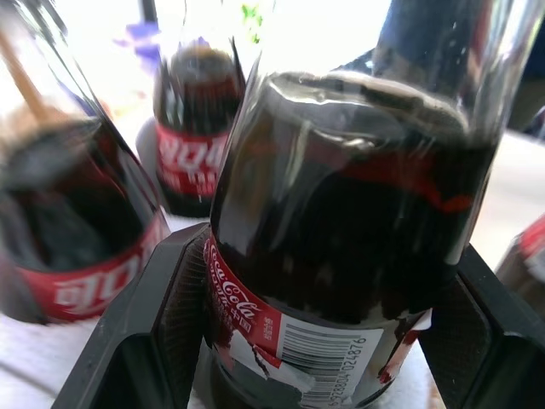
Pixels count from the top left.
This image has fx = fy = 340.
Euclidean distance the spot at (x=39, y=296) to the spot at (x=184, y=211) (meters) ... 0.083
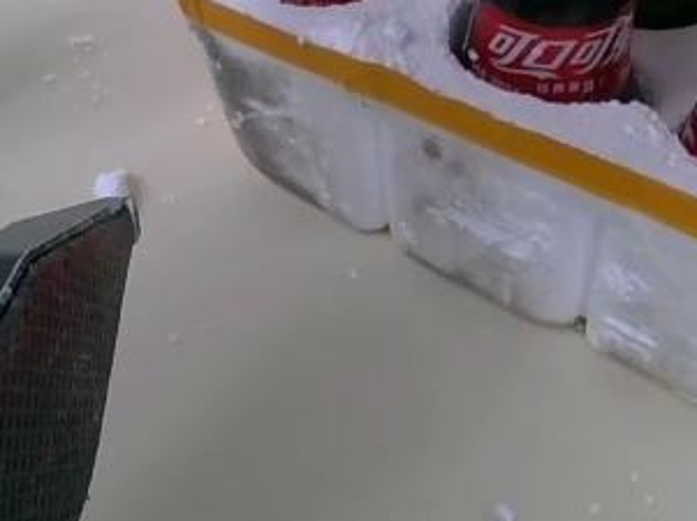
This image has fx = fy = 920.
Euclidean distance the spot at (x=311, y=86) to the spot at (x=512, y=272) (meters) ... 0.090
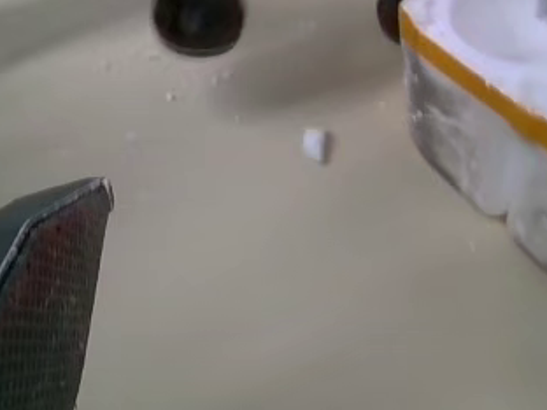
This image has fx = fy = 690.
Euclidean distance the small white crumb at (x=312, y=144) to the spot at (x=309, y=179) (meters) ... 0.027
